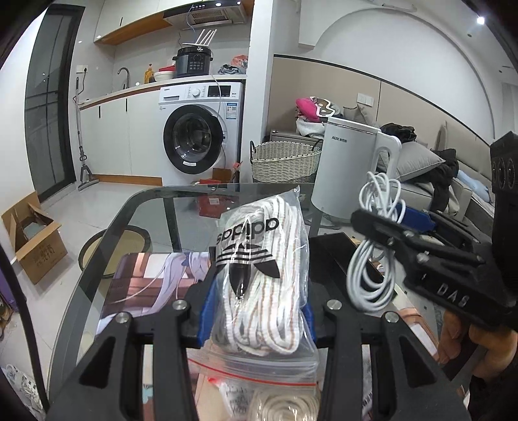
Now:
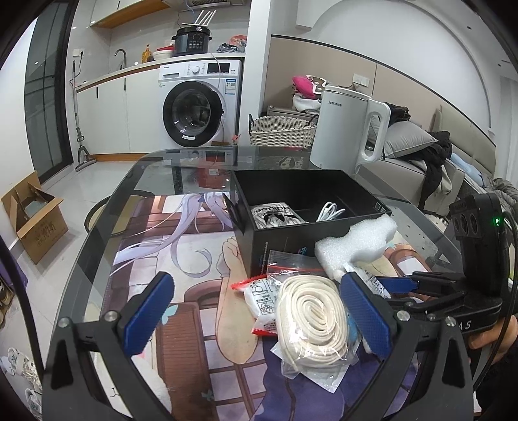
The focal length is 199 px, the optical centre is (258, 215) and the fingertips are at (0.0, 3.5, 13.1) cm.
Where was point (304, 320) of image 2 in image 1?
out of view
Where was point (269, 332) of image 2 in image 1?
out of view
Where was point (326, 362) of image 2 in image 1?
out of view
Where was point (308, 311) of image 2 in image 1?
[280, 418]
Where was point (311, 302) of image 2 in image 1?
[284, 410]
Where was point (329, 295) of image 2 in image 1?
[306, 401]
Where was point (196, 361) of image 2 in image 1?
out of view
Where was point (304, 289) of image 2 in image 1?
[279, 397]
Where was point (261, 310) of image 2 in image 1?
[234, 411]
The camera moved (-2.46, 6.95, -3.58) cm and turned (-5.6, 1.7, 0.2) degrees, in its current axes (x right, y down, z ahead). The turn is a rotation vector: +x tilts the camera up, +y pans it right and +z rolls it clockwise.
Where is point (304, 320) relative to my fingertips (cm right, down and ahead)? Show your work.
In image 1: out of view, so can't triangulate
Depth ≈ 13.2 cm
Right of the camera ≈ 3.5 cm
Down from the camera ≈ 7.9 cm
From the fingertips = (right, down, depth) - fingertips = (3.5, 7.9, 13.2) - (0.0, 3.5, 13.1) = (3.5, 4.4, 0.1) cm
Between the fingers? no
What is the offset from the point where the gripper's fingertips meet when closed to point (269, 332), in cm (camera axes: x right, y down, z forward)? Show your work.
In image 1: out of view, so can't triangulate
Depth ≈ 14.4 cm
Right of the camera ≈ 0.9 cm
Down from the camera ≈ 9.7 cm
From the fingertips = (right, down, depth) - fingertips = (0.9, 9.7, 14.4) - (0.0, 3.5, 13.1) = (0.9, 6.2, 1.3) cm
Between the fingers? no
